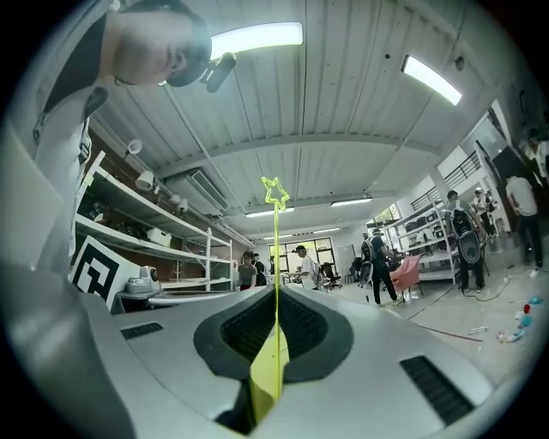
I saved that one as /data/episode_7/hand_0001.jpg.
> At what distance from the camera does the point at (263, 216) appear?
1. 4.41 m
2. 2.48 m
1.
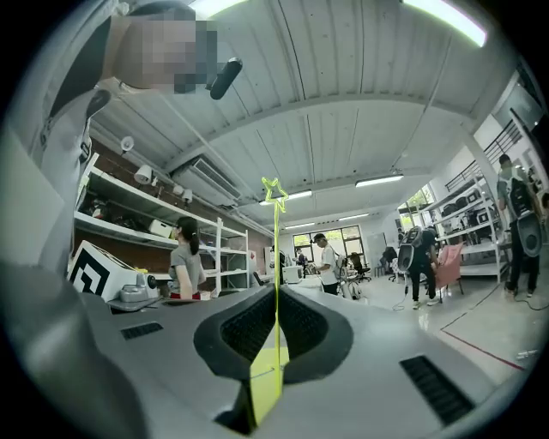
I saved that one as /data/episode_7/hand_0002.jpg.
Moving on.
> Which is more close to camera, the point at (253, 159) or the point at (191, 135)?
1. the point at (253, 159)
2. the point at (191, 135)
2.
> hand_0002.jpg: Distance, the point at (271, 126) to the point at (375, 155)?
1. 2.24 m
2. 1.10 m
1.
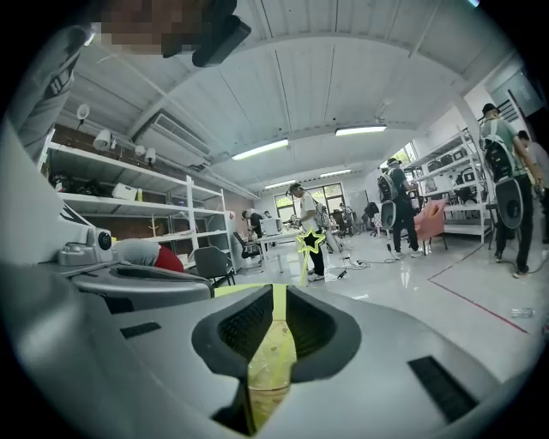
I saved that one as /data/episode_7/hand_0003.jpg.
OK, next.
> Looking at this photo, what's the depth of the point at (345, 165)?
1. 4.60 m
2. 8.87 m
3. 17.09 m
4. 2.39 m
1.
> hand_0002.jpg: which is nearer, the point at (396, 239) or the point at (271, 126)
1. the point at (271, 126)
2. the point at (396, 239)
1.
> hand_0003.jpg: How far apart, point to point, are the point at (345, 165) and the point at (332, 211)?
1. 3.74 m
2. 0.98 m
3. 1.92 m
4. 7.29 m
3.
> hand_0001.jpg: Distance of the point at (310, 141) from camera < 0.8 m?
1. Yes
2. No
2.
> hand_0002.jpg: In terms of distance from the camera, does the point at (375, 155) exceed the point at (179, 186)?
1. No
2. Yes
2.
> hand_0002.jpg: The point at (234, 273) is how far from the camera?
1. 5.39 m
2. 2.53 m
2.
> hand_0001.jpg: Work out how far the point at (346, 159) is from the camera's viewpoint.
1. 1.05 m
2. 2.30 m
2.
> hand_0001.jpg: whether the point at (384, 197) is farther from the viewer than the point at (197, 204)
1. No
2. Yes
2.
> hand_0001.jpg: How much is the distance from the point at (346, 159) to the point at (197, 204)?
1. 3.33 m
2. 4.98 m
1.
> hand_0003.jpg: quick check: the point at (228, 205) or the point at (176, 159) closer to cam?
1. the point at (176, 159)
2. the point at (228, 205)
1.
